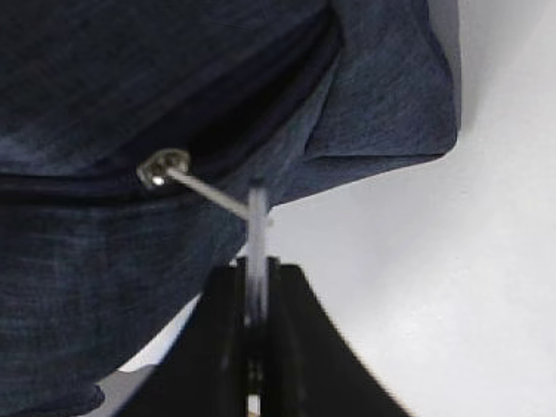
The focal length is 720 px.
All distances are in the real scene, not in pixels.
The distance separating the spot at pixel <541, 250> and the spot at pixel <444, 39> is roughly 8cm.
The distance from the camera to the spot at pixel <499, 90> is 24cm.
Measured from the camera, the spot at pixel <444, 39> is 24cm away.
